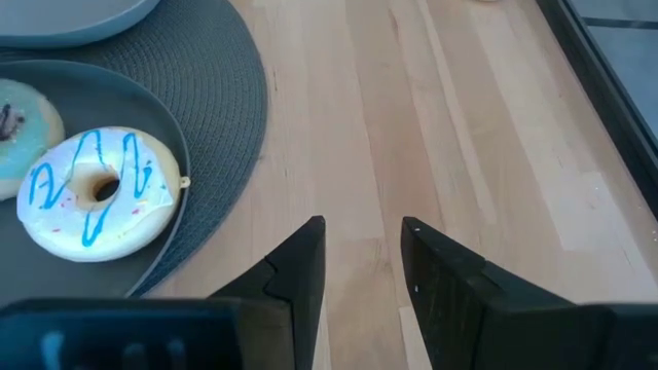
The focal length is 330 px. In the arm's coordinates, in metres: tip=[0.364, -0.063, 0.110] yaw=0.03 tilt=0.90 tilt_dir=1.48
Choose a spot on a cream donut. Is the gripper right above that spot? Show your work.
Cream donut: pixel (89, 230)
Going straight down, the gripper lands at: (317, 306)
Gap right in the picture ~ -0.125 m
Gap up in the picture ~ 0.027 m
Picture right, in the arm's axes = (cos(yaw), sin(yaw)) = (cos(0.03), sin(0.03)) = (1.000, 0.030)
Picture up, in the arm's axes = (-sin(yaw), cos(yaw)) = (-0.030, 1.000)
Move = gap right * picture right + gap up * picture up = -0.125 * (1.000, 0.030) + 0.027 * (-0.030, 1.000) = (-0.126, 0.023) m
Target = tip + move = (0.364, -0.063) + (-0.126, 0.023) = (0.238, -0.040) m
Distance to move = sqrt((-0.126)**2 + 0.023**2) = 0.128 m
Lined up (within 0.02 m)? 0.128 >= 0.02, so no
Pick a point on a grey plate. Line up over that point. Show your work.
Grey plate: pixel (97, 98)
Going straight down, the gripper lands at: (317, 306)
Gap right in the picture ~ -0.168 m
Gap up in the picture ~ 0.137 m
Picture right, in the arm's axes = (cos(yaw), sin(yaw)) = (cos(0.03), sin(0.03)) = (1.000, 0.030)
Picture up, in the arm's axes = (-sin(yaw), cos(yaw)) = (-0.030, 1.000)
Move = gap right * picture right + gap up * picture up = -0.168 * (1.000, 0.030) + 0.137 * (-0.030, 1.000) = (-0.172, 0.132) m
Target = tip + move = (0.364, -0.063) + (-0.172, 0.132) = (0.192, 0.069) m
Distance to move = sqrt((-0.172)**2 + 0.132**2) = 0.217 m
Lined up before the move (within 0.02 m)? 0.217 >= 0.02, so no
